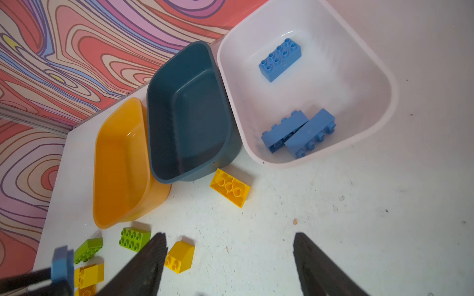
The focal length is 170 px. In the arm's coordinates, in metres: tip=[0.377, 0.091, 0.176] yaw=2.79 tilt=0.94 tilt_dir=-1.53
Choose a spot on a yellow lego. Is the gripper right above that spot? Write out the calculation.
Yellow lego: at (234, 190)
Spot straight below the gripper: (280, 226)
Error right in the image ≈ -0.058 m
Error up in the image ≈ 0.047 m
Image right, in the arm's axes = (cos(yaw), sin(yaw)) = (cos(2.79), sin(2.79)) = (-0.939, 0.344)
Image up, in the arm's axes = (-sin(yaw), cos(yaw)) = (-0.344, -0.939)
Move = error right × image right + error up × image up = -0.058 × (-0.939, 0.344) + 0.047 × (-0.344, -0.939) = (0.038, -0.064) m
Target = tip + move = (0.377, 0.091) + (0.038, -0.064) = (0.415, 0.027) m
Length of the move = √(0.038² + (-0.064)²) = 0.074 m
Lined up (within 0.02 m)? 0.074 ≥ 0.02, so no
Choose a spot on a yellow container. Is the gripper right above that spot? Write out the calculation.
Yellow container: at (129, 192)
Spot straight below the gripper: (280, 226)
Error right in the image ≈ -0.339 m
Error up in the image ≈ 0.063 m
Image right, in the arm's axes = (cos(yaw), sin(yaw)) = (cos(2.79), sin(2.79)) = (-0.939, 0.344)
Image up, in the arm's axes = (-sin(yaw), cos(yaw)) = (-0.344, -0.939)
Move = error right × image right + error up × image up = -0.339 × (-0.939, 0.344) + 0.063 × (-0.344, -0.939) = (0.297, -0.176) m
Target = tip + move = (0.377, 0.091) + (0.297, -0.176) = (0.674, -0.085) m
Length of the move = √(0.297² + (-0.176)²) = 0.345 m
Lined up (within 0.02 m)? 0.345 ≥ 0.02, so no
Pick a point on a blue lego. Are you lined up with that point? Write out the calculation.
Blue lego: at (280, 59)
Spot straight below the gripper: (280, 226)
Error right in the image ≈ 0.035 m
Error up in the image ≈ 0.240 m
Image right, in the arm's axes = (cos(yaw), sin(yaw)) = (cos(2.79), sin(2.79)) = (-0.939, 0.344)
Image up, in the arm's axes = (-sin(yaw), cos(yaw)) = (-0.344, -0.939)
Move = error right × image right + error up × image up = 0.035 × (-0.939, 0.344) + 0.240 × (-0.344, -0.939) = (-0.115, -0.213) m
Target = tip + move = (0.377, 0.091) + (-0.115, -0.213) = (0.262, -0.122) m
Length of the move = √((-0.115)² + (-0.213)²) = 0.242 m
Lined up (within 0.02 m)? 0.242 ≥ 0.02, so no
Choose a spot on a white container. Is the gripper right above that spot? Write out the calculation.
White container: at (339, 78)
Spot straight below the gripper: (280, 226)
Error right in the image ≈ 0.108 m
Error up in the image ≈ 0.185 m
Image right, in the arm's axes = (cos(yaw), sin(yaw)) = (cos(2.79), sin(2.79)) = (-0.939, 0.344)
Image up, in the arm's axes = (-sin(yaw), cos(yaw)) = (-0.344, -0.939)
Move = error right × image right + error up × image up = 0.108 × (-0.939, 0.344) + 0.185 × (-0.344, -0.939) = (-0.165, -0.137) m
Target = tip + move = (0.377, 0.091) + (-0.165, -0.137) = (0.212, -0.046) m
Length of the move = √((-0.165)² + (-0.137)²) = 0.214 m
Lined up (within 0.02 m)? 0.214 ≥ 0.02, so no
